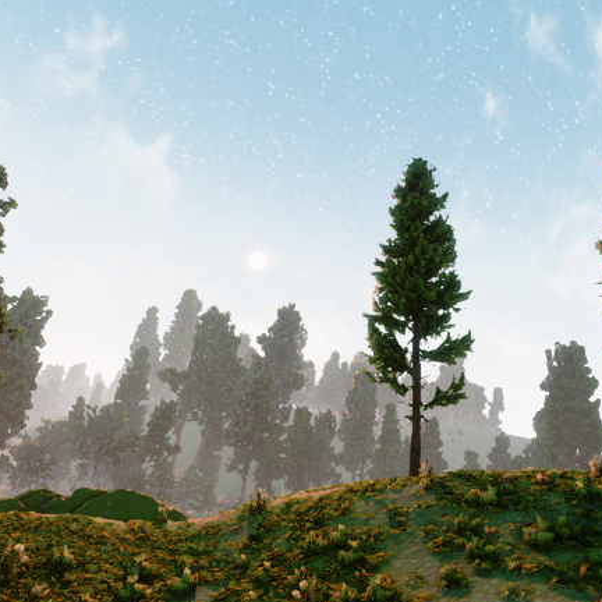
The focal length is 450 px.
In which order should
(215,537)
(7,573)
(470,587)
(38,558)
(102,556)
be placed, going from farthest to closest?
(215,537) → (102,556) → (38,558) → (7,573) → (470,587)

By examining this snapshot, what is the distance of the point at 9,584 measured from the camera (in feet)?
31.8

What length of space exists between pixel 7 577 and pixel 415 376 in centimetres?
1519

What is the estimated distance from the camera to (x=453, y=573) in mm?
8829

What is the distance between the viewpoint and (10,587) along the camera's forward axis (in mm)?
9570

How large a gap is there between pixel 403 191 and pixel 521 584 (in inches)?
761

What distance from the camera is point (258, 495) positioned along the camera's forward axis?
16.2 m

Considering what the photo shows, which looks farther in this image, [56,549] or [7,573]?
[56,549]

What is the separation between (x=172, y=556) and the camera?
13.0 m

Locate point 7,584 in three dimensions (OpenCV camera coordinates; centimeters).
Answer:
(-607, 596, 966)

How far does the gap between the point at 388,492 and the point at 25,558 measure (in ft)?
33.2

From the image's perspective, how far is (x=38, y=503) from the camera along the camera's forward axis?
1916 centimetres

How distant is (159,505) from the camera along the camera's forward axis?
65.5 feet

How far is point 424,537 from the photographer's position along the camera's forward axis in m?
11.0

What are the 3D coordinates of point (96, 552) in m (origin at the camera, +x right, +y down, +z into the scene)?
(-5.47, 6.86, 12.39)

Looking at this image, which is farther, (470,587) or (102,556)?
(102,556)

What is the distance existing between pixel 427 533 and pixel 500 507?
83.4 inches

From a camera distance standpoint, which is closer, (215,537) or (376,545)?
(376,545)

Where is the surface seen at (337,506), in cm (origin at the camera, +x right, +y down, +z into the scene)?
(128, 671, 1429)

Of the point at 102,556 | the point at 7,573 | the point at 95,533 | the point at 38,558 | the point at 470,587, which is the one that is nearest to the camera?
the point at 470,587

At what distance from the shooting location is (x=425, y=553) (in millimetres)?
10235

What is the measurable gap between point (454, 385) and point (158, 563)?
12.6 metres

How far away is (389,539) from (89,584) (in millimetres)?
7221
